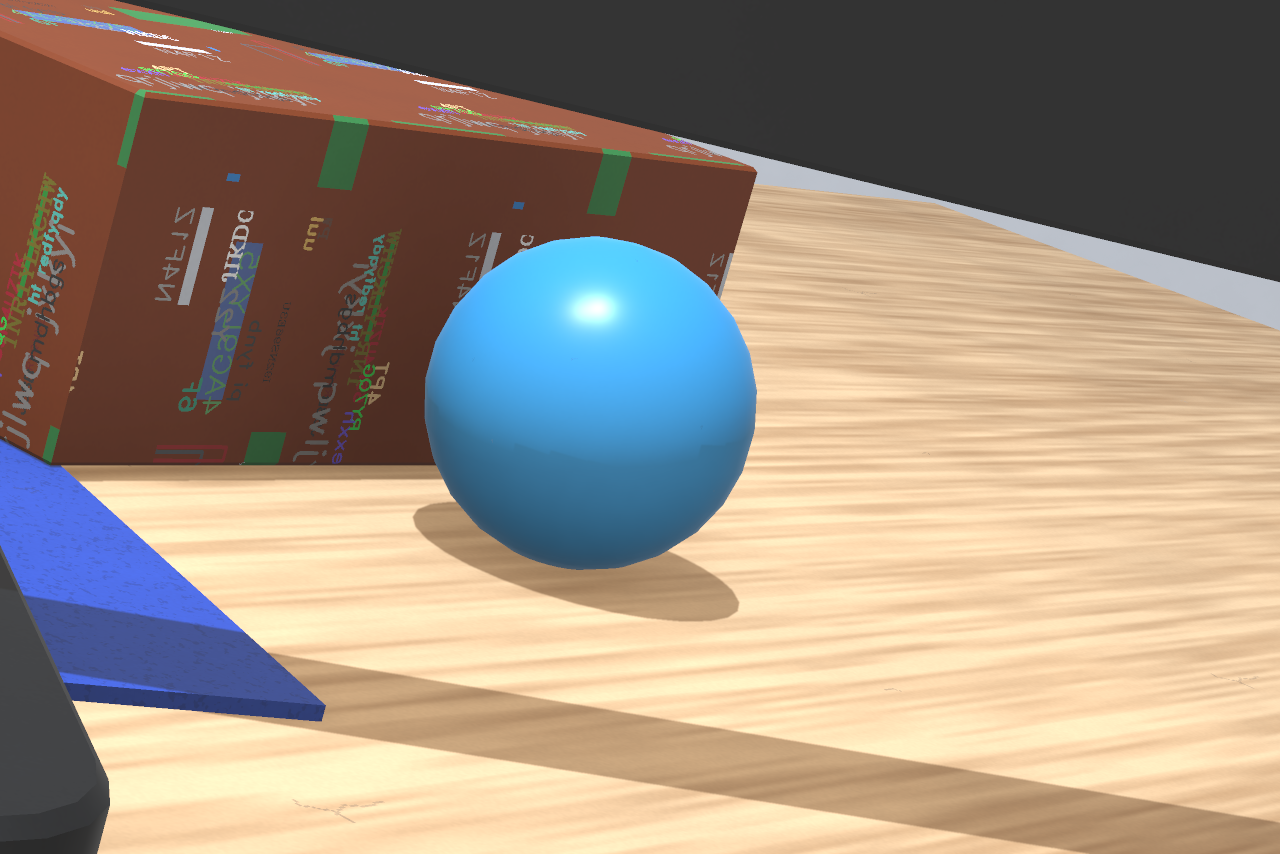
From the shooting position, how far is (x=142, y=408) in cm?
54.1

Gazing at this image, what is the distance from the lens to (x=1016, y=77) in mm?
449

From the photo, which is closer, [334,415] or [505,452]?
[505,452]

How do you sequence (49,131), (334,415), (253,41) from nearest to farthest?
1. (49,131)
2. (334,415)
3. (253,41)

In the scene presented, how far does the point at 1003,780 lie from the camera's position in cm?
51.8

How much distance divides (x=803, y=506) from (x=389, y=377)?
11.9 centimetres

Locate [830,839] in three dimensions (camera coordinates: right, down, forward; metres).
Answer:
(0.027, 0.058, 0.464)

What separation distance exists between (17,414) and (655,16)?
0.507 ft

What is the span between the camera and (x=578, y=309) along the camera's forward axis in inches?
21.36

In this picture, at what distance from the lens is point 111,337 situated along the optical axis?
530mm

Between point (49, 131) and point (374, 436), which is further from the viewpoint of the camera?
point (374, 436)

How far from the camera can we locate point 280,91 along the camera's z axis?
22.14 inches

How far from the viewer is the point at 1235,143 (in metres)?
0.463

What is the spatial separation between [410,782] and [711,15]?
10.8cm

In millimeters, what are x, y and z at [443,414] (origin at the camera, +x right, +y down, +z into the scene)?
(-33, -2, 552)

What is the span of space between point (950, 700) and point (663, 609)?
5.1 cm

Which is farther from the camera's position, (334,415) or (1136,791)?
(334,415)

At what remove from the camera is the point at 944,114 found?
447 millimetres

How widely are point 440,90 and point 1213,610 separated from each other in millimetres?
196

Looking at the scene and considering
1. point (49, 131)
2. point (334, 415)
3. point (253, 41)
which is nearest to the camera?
point (49, 131)

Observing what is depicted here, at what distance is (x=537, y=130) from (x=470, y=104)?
0.055 feet

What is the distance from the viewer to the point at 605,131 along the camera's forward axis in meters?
0.638

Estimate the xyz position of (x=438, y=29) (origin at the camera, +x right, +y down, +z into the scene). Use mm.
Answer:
(-26, -50, 421)
